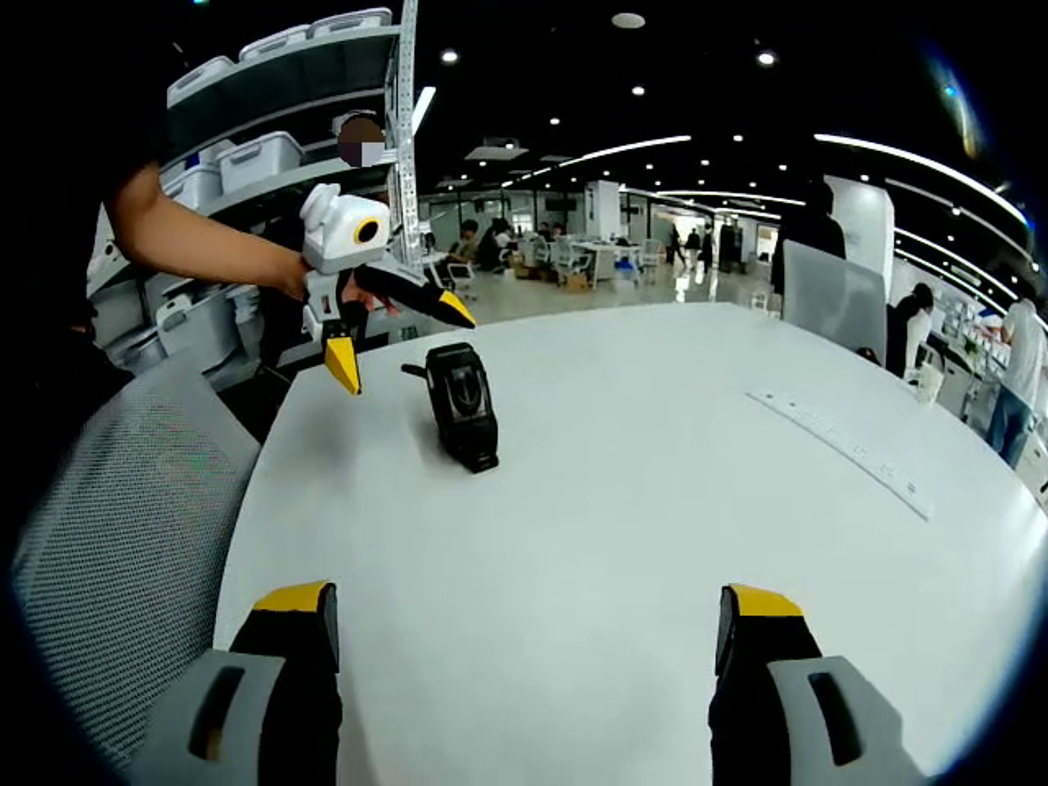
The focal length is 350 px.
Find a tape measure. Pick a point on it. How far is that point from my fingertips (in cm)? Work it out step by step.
Where the fingertips would meet: at (539, 574), depth ≈ 12.5 cm
Tape measure: at (459, 403), depth ≈ 27.2 cm
Ahead = object depth − fingertip depth = 27.2 − 12.5 = 14.7 cm
Right of the fingertips ≈ -6.0 cm
Down from the fingertips ≈ -7.2 cm
Straight-line distance = √(ahead² + right² + down²) = √(14.7² + (-6.0)² + (-7.2)²) = 17.4 cm
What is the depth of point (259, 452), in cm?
32.7
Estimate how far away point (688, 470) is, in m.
0.256
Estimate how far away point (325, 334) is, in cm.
24.0
